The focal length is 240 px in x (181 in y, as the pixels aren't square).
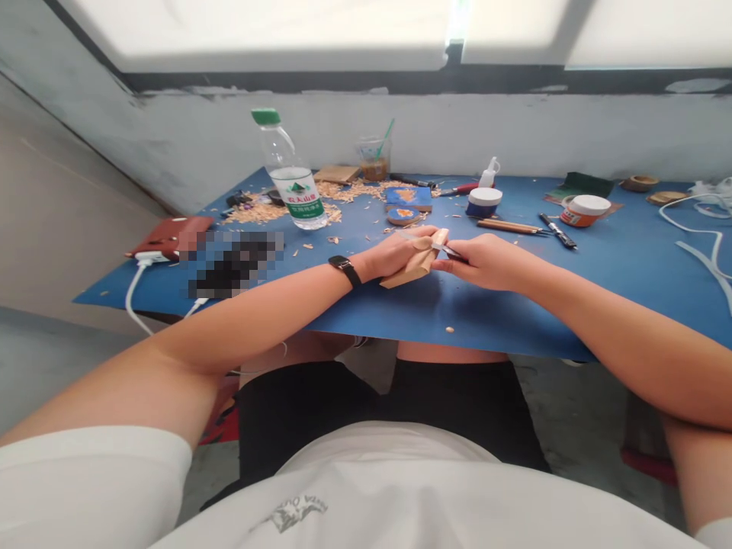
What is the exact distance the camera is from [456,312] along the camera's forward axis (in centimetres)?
30.7

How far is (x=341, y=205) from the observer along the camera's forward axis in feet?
1.820

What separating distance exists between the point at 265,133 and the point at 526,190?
0.558 m

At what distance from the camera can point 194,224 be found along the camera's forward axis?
1.690ft

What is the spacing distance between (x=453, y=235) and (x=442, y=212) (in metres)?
0.106

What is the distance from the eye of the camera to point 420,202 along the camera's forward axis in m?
0.496

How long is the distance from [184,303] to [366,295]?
10.91 inches

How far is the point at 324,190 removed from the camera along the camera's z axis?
24.29 inches

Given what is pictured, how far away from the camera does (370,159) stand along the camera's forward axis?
593mm

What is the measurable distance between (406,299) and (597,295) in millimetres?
215

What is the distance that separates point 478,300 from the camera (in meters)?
0.316

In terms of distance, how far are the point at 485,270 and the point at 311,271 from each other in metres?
0.208

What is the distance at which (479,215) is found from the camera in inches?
17.83

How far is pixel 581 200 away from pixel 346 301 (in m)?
0.497

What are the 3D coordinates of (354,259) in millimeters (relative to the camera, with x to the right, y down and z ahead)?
(-13, -27, 323)

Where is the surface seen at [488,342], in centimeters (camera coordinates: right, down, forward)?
(15.4, 11.4, 27.4)

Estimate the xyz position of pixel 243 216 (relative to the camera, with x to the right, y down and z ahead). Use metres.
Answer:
(-0.257, -0.164, 0.560)

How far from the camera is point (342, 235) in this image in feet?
1.531

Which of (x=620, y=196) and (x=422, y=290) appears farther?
(x=620, y=196)
